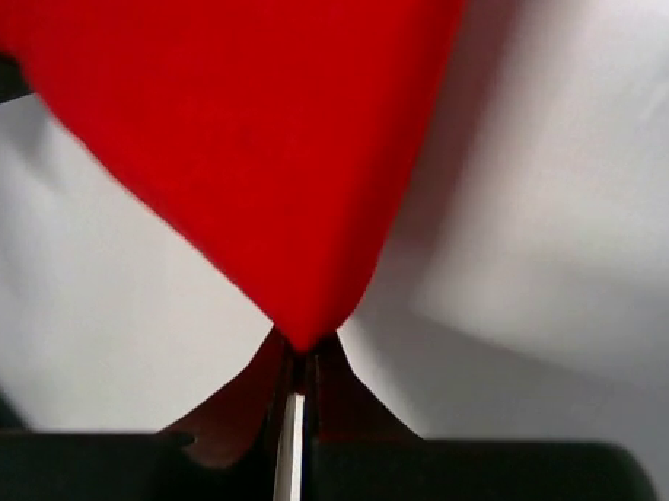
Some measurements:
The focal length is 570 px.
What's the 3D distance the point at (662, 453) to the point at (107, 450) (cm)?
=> 11.8 centimeters
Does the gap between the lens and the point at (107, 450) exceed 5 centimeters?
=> No
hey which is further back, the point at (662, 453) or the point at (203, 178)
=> The point at (203, 178)
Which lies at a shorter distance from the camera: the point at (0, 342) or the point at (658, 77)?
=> The point at (658, 77)
